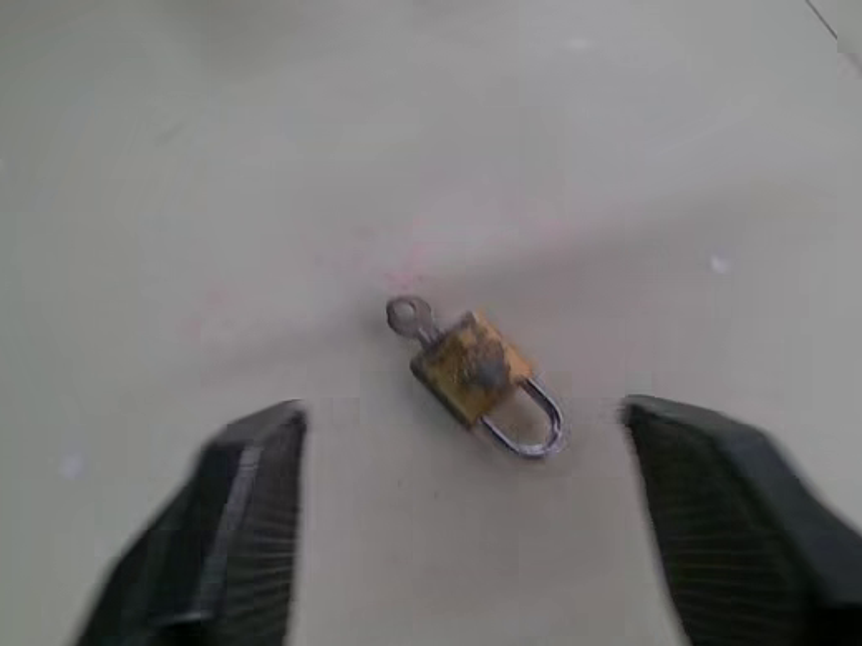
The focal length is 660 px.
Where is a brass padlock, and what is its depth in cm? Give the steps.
Pixel: (469, 365)
Edge pixels: (443, 405), (507, 342)
Apparent size = √((507 - 443)² + (405 - 342)²) = 90 px
Physical size ≈ 2.3 cm
Distance = focal length · physical size / apparent size = 660 · 2.3 / 90 = 16.9 cm
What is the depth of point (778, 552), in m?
0.063
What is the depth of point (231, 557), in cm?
6.6
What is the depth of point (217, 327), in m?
0.170
